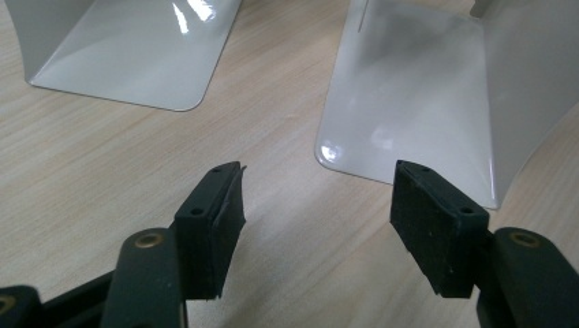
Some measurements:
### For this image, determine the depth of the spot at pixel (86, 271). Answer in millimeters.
It's 110 mm away.

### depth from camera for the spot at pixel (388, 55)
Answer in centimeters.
I'd estimate 17.6 cm.

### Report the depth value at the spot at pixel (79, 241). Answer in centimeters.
About 11.5 cm from the camera.

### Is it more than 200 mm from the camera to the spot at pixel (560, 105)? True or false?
false

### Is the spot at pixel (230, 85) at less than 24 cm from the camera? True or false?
true

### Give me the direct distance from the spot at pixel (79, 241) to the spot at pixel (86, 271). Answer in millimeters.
Best guess: 13 mm.

